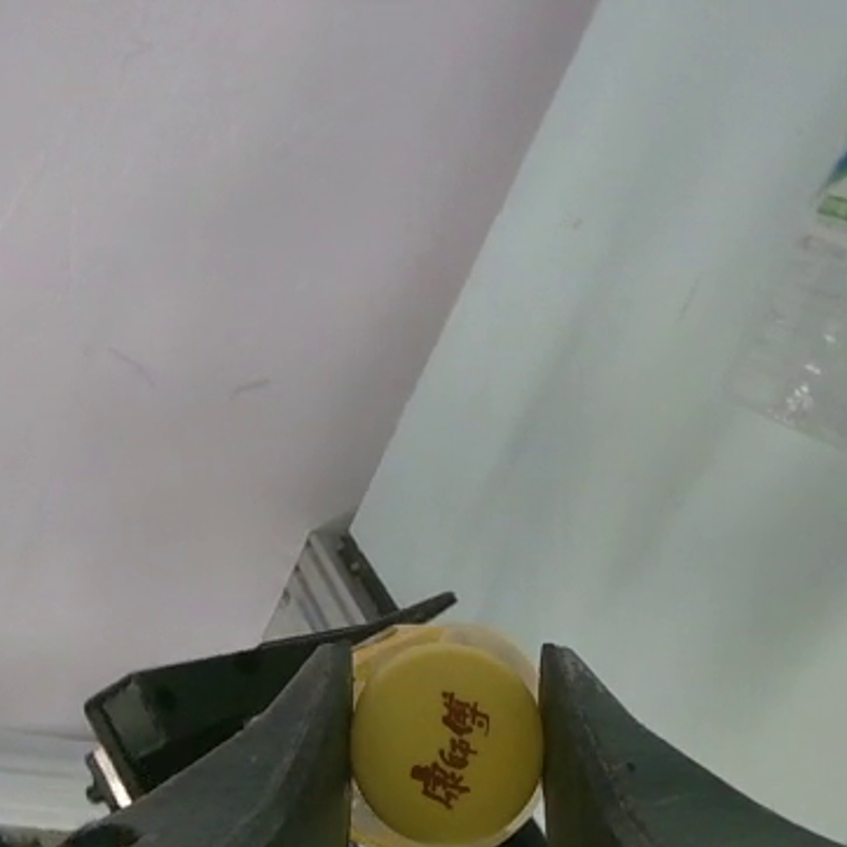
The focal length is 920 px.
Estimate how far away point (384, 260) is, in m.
0.774
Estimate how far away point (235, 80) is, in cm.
65.2
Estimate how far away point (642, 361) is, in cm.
57.5
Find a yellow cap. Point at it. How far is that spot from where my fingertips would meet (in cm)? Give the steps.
Where the fingertips would meet: at (452, 661), depth ≈ 14.9 cm
Yellow cap: at (445, 733), depth ≈ 13.1 cm
Forward = object depth − fingertip depth = 13.1 − 14.9 = -1.8 cm
Right of the fingertips ≈ -0.1 cm
Down from the fingertips ≈ 0.8 cm
Distance = √(forward² + right² + down²) = √((-1.8)² + (-0.1)² + 0.8²) = 2.0 cm
